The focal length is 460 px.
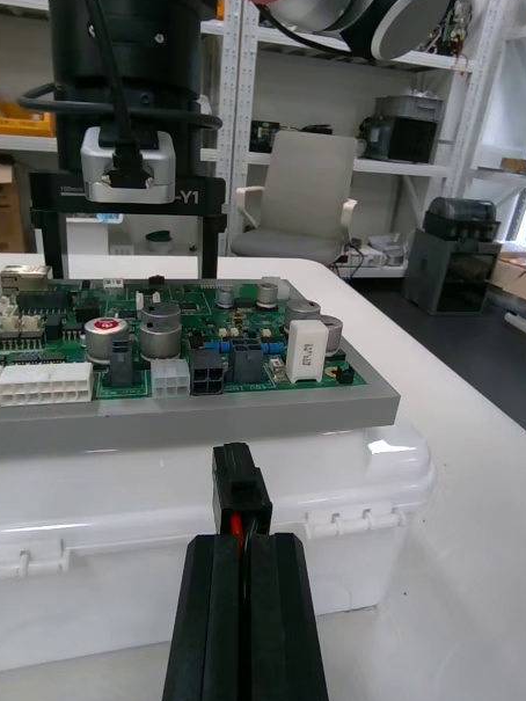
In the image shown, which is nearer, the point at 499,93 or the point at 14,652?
the point at 14,652

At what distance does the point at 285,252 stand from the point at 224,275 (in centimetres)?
126.1

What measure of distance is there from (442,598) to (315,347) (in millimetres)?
191

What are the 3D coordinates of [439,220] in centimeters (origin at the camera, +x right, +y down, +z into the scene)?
(103.6, -76.4, 265.7)

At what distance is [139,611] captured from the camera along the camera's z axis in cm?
21.3

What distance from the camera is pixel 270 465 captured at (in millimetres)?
191

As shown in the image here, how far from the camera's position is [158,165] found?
0.202 meters

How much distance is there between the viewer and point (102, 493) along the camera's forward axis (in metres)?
0.174

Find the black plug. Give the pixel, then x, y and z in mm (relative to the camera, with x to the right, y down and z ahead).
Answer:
[240,489], at (-6, 36, 117)

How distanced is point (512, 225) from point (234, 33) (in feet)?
6.844

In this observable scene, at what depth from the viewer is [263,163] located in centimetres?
251.2

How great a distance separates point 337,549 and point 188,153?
0.771 ft

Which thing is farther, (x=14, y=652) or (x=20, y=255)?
(x=20, y=255)

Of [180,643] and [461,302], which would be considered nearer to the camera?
[180,643]

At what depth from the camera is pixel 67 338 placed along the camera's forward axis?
21.6 cm

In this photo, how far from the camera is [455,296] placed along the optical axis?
2.748 metres

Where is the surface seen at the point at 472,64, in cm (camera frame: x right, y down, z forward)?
(118.5, -162.5, 253.3)

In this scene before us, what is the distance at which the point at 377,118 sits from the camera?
270.9 centimetres
